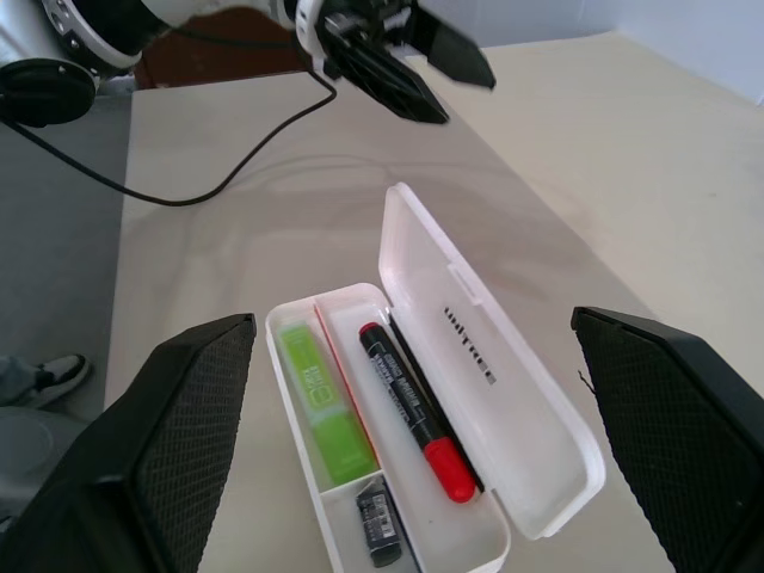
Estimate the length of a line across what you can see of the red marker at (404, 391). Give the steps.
True size ≈ 12.8 cm
Edge pixels: (364, 325), (469, 499)
Size in pixels = √((469 - 364)² + (499 - 325)²) = 203 px
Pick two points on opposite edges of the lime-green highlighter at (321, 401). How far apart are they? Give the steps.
True size ≈ 2.5 cm
Edge pixels: (304, 409), (341, 394)
Size in pixels = √((341 - 304)² + (409 - 394)²) = 40 px
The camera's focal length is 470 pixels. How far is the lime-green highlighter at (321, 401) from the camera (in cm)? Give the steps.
Depth = focal length × true size / size in pixels = 470 × 2.5 / 40 = 29.4 cm
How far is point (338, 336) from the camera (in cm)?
34.5
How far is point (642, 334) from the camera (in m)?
0.078
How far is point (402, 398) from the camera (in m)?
0.293
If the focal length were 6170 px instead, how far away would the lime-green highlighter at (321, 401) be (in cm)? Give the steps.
Depth = focal length × true size / size in pixels = 6170 × 2.5 / 40 = 385.6 cm
